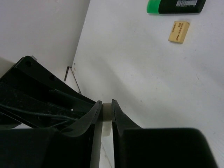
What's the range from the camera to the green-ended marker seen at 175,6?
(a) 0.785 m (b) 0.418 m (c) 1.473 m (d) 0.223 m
(d)
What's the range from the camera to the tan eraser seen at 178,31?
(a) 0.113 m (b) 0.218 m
(b)
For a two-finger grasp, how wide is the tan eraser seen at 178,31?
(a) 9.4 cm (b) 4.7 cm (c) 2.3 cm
(c)
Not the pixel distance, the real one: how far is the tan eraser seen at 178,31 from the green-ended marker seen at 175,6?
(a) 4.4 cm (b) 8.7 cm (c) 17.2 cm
(a)
